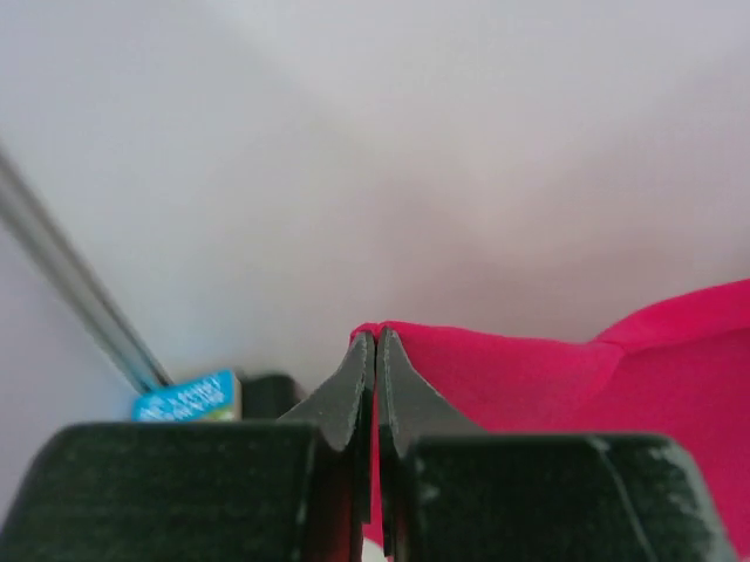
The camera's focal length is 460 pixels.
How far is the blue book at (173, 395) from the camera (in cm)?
61.8
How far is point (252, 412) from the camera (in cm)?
58.6
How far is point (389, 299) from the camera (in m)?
0.560
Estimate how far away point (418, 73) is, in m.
0.393
